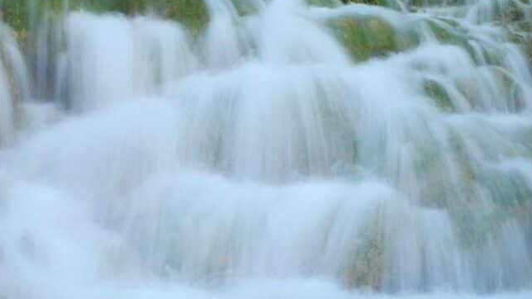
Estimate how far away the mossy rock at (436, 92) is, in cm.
782.8
